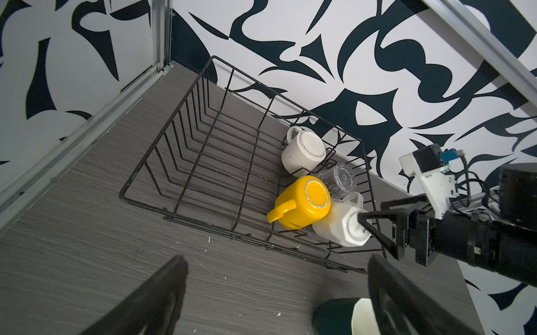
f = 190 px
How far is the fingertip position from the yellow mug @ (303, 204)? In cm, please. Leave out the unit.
23.1
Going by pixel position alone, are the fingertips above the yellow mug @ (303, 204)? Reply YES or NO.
NO
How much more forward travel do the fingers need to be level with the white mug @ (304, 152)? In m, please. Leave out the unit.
0.317
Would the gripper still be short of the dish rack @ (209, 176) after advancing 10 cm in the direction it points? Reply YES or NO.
YES
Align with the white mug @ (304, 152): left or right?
right
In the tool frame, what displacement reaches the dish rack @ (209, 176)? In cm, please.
13.3 to the left / 11.4 down / 27.3 forward
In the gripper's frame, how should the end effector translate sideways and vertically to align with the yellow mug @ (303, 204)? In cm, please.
5.0 to the right / 11.7 down
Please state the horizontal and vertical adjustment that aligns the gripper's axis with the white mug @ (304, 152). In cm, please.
7.0 to the right / 8.4 down
